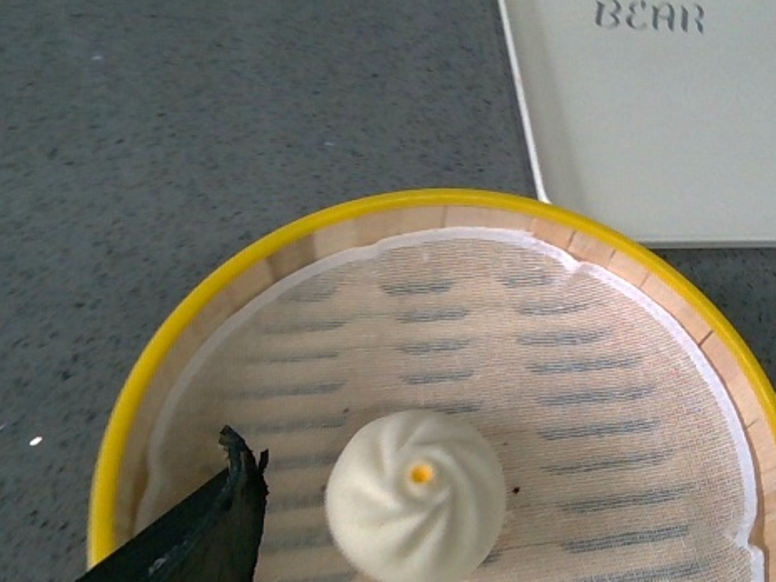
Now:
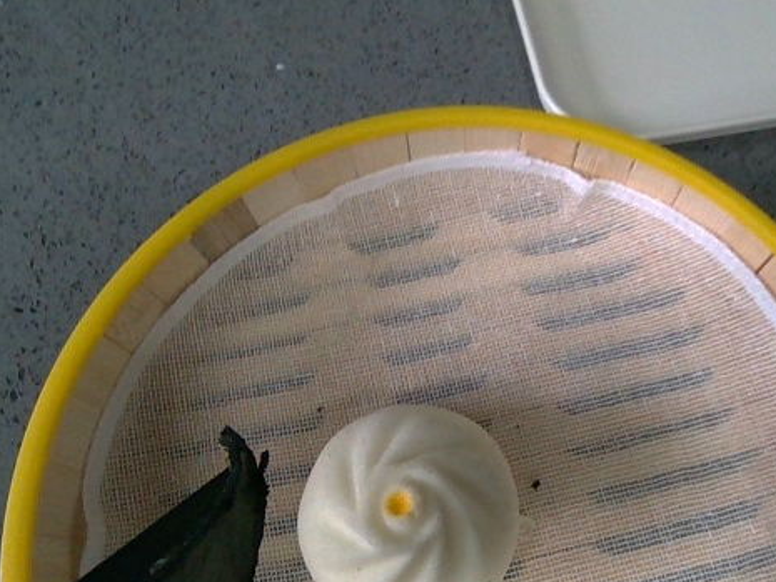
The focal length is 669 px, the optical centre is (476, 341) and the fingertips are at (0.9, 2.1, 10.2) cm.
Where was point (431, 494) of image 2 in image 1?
[446, 471]
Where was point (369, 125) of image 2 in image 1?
[419, 194]
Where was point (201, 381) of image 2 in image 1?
[249, 376]
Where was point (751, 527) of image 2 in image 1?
[683, 543]
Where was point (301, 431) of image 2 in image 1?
[328, 426]
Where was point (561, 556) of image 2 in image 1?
[532, 549]
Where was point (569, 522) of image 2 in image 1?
[540, 523]
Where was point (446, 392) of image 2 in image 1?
[450, 410]
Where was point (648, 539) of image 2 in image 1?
[601, 543]
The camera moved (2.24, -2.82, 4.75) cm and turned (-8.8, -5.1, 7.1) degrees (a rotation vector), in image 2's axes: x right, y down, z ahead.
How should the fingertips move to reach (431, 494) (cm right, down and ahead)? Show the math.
Same point in image 1: (446, 471)
Lens distortion: small
With the camera's turn undone = (446, 471) rotated by (8.8, 5.1, -7.1) degrees = (515, 366)
Shift in y = 366 − 494 = -128 px
Pixels from centre = 366 − 341 = 25 px
Depth = (focal length × move down − pixels from centre × move ahead) ÷ shift = (669 × (-2.82) − 25 × 4.75) ÷ (-128) = (-1886.58 − 118.75) ÷ (-128) = -2005.33 ÷ (-128) = 15.7 cm
Right of the camera = (x − centre x) × depth ÷ focal length = (431 − 476) × 15.7 ÷ 669 = -1.1 cm
Down from the camera = (y − centre y) × depth ÷ focal length = (494 − 341) × 15.7 ÷ 669 = 3.6 cm
Offset = (right, down, depth) − fingertips = (-1.1, 3.6, 15.7) − (0.9, 2.1, 10.2) = (-2.0, 1.5, 5.5) cm
If I closed now, would that point be between the fingertips? no
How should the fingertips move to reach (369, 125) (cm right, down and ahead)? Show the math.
Same point in image 1: (419, 194)
Lens distortion: small
With the camera's turn undone = (419, 194) rotated by (8.8, 5.1, -7.1) degrees = (452, 88)
Shift in x = 452 − 369 = 83 px
Pixels from centre = 452 − 476 = -24 px
Depth = (focal length × move right − pixels from centre × move ahead) ÷ shift = (669 × 2.24 − (-24) × 4.75) ÷ 83 = (1498.56 − (-114)) ÷ 83 = 1612.56 ÷ 83 = 19.4 cm
Right of the camera = (x − centre x) × depth ÷ focal length = (369 − 476) × 19.4 ÷ 669 = -3.1 cm
Down from the camera = (y − centre y) × depth ÷ focal length = (125 − 341) × 19.4 ÷ 669 = -6.3 cm
Offset = (right, down, depth) − fingertips = (-3.1, -6.3, 19.4) − (0.9, 2.1, 10.2) = (-4.0, -8.4, 9.2) cm
If I closed now, would that point be between the fingertips? no
